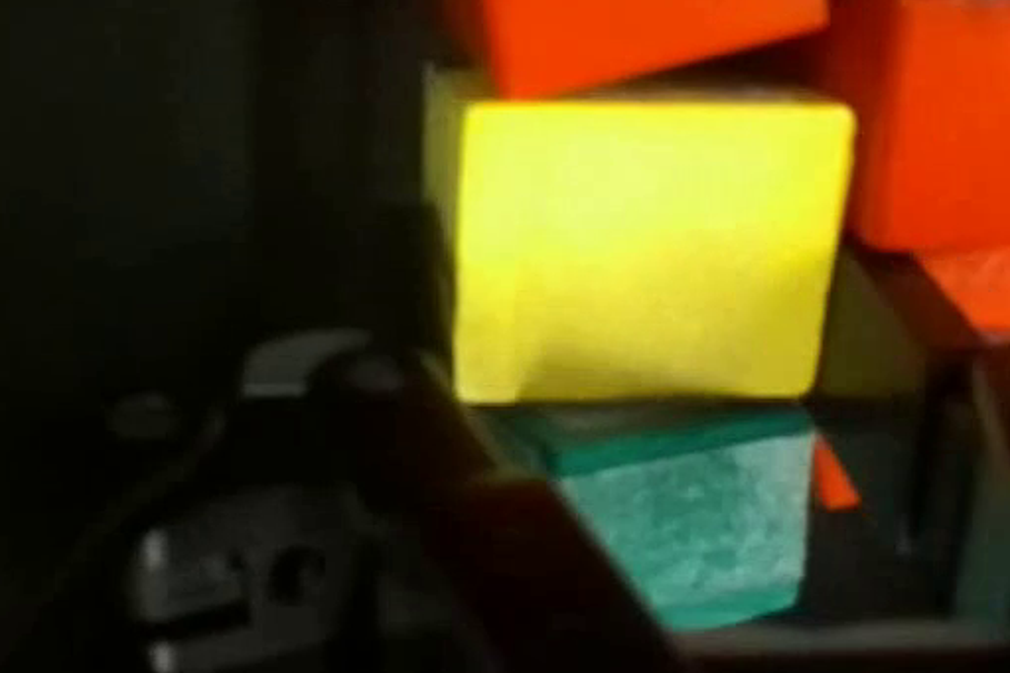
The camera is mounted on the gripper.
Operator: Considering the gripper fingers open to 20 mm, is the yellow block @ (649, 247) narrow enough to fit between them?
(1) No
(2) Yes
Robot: 1
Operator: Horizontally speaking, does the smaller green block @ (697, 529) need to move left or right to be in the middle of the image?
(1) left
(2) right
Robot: 1
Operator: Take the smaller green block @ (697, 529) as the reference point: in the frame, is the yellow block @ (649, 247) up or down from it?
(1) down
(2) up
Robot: 2
